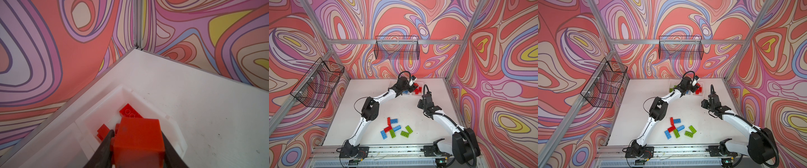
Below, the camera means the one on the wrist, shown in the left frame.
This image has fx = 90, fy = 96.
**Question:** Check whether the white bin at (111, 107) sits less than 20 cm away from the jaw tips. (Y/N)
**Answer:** Y

